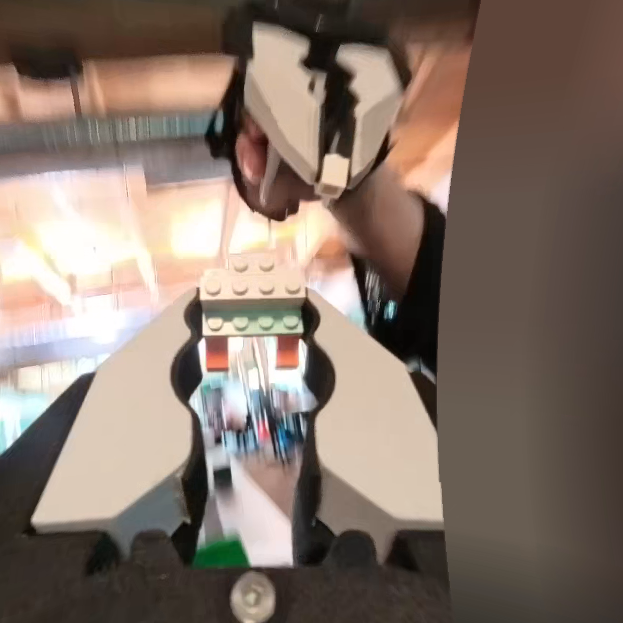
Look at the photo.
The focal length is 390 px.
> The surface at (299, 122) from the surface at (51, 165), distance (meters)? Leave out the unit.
2.697
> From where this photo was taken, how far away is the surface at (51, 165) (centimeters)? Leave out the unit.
217.8
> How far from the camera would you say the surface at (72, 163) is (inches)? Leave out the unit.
87.4
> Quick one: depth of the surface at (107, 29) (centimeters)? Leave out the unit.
186.6
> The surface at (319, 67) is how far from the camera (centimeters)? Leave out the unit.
20.8
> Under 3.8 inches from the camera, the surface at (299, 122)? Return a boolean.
false
